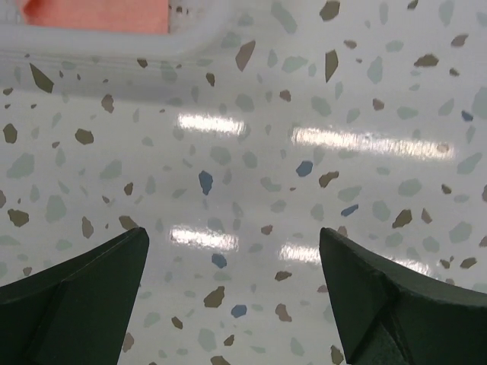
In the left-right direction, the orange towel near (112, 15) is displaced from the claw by 0.108m to the left.
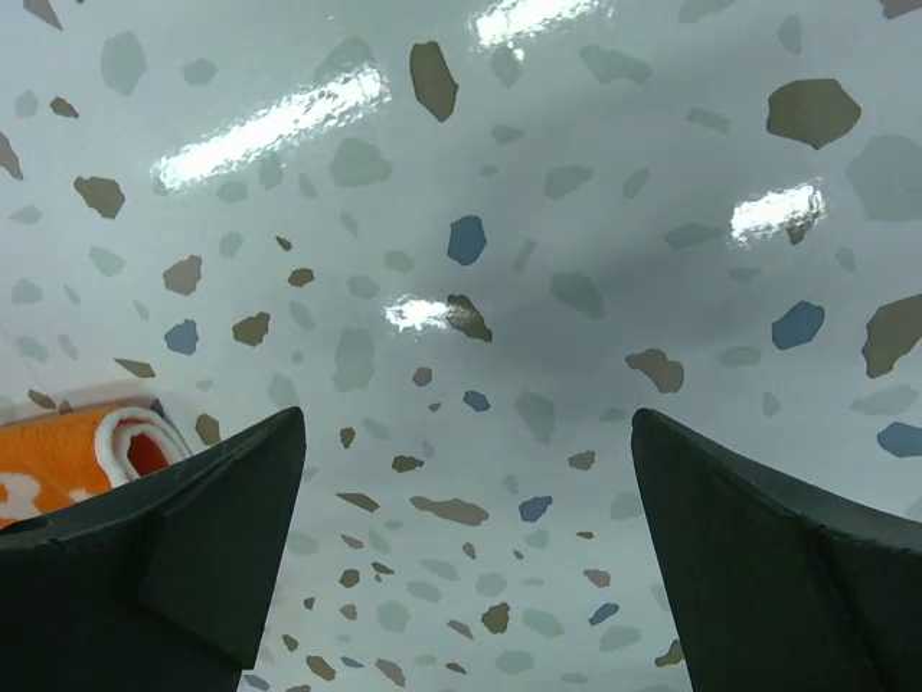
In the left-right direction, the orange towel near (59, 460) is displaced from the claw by 0.161m to the left.
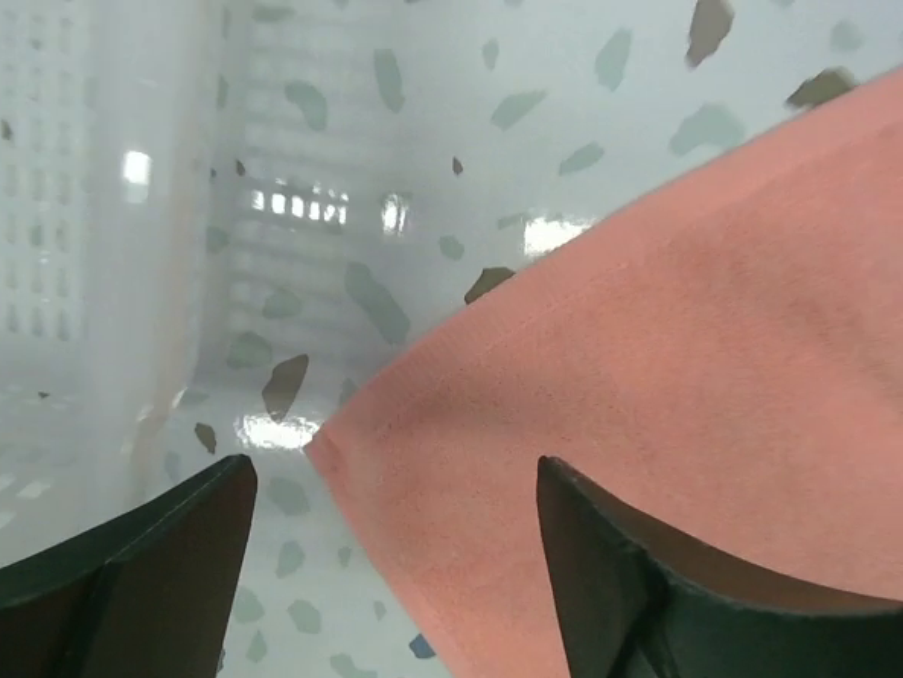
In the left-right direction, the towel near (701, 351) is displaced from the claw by 0.100m to the right.
